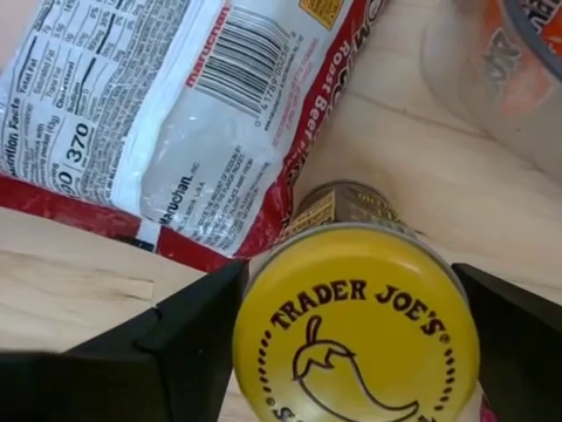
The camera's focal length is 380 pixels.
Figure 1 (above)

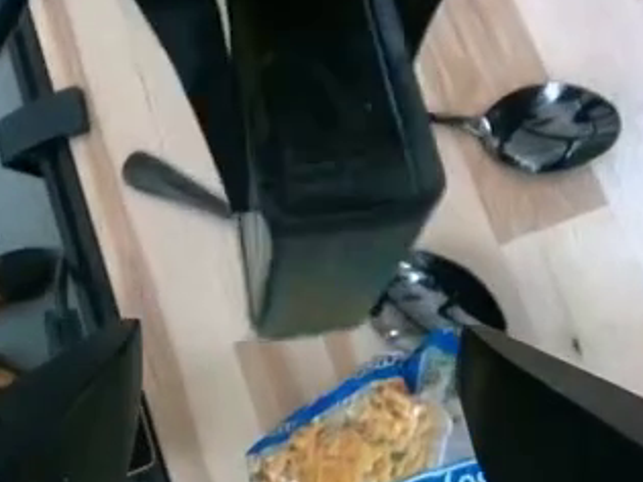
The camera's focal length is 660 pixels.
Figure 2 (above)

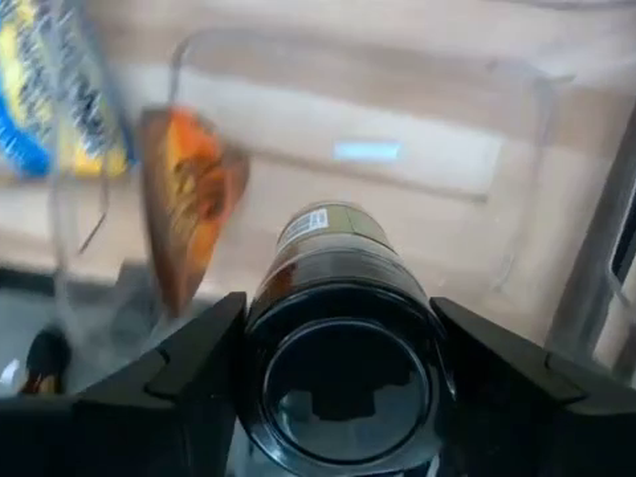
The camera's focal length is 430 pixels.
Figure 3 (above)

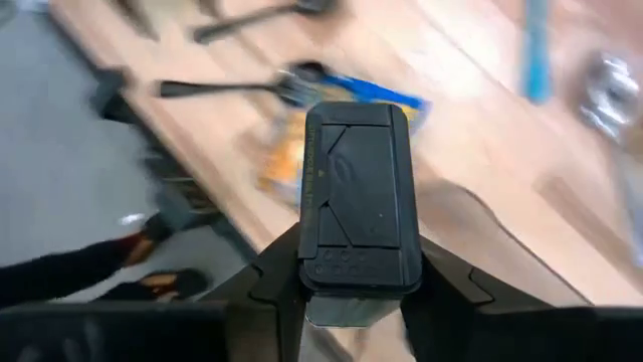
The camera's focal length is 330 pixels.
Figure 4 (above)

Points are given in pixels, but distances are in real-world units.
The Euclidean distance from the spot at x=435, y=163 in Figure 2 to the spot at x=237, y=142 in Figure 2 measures 6 cm.
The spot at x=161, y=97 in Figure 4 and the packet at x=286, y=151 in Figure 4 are 18 cm apart.
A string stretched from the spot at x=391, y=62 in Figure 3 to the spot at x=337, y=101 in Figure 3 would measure 4 cm.
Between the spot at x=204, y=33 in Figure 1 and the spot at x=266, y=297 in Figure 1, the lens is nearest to the spot at x=266, y=297 in Figure 1.
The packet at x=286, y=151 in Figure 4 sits 29 cm from the camera.
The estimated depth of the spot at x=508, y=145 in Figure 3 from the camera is 27 cm.
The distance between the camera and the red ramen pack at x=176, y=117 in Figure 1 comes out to 12 cm.
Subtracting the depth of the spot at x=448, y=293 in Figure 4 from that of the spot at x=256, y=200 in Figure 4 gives 27 cm.
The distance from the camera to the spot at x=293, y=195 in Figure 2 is 10 cm.
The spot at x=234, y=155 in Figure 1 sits 12 cm from the camera.
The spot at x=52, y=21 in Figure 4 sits 39 cm from the camera.
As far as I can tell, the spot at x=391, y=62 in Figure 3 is 26 cm from the camera.
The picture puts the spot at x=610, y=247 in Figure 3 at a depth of 28 cm.
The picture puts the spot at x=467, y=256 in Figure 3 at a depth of 29 cm.
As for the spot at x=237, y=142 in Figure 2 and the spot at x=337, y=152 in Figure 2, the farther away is the spot at x=237, y=142 in Figure 2.
